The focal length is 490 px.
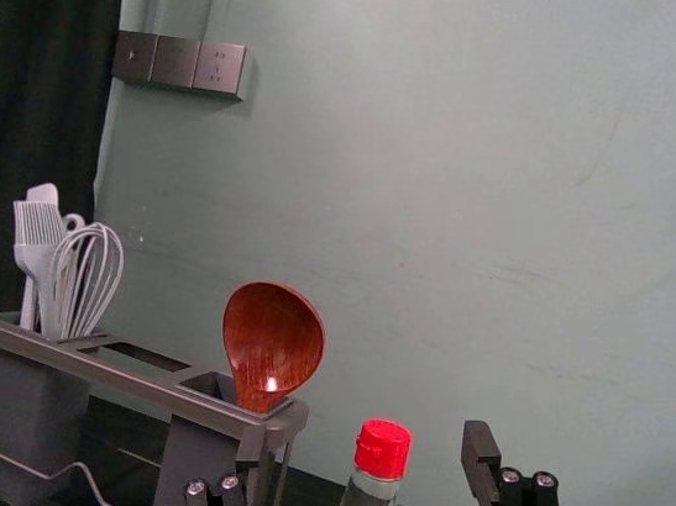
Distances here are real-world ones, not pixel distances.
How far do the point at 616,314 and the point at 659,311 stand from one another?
0.200ft

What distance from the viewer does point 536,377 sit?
785mm

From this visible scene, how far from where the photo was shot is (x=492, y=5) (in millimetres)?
799

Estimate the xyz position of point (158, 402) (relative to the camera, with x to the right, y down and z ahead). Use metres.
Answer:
(-0.105, 0.088, 0.281)

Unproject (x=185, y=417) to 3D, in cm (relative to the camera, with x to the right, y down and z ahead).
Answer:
(-8.7, 9.5, 27.5)

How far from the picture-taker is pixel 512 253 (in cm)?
79.4

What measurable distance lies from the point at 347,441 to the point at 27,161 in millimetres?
759

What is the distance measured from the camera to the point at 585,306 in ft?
2.526

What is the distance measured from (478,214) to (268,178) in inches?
14.69

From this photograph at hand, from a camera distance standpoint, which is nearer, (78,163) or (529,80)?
(529,80)

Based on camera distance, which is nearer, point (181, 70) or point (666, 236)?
point (666, 236)

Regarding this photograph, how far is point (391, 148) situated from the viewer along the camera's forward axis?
0.837 metres

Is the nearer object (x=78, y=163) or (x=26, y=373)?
(x=26, y=373)

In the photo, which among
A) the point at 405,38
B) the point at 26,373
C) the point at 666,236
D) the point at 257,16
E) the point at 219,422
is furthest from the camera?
the point at 257,16

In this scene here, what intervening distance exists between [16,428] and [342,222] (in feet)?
1.983

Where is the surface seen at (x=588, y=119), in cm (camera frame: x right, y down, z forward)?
(39.5, -21.1, 77.0)

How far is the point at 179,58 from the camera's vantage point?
88.7 centimetres

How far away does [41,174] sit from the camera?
0.879 meters

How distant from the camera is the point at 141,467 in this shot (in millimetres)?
489

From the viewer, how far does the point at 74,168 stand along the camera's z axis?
35.91 inches

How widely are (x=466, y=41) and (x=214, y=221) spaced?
1.771 ft

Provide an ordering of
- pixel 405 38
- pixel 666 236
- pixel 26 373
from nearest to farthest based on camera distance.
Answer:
pixel 26 373 < pixel 666 236 < pixel 405 38

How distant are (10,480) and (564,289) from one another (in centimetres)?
74.6
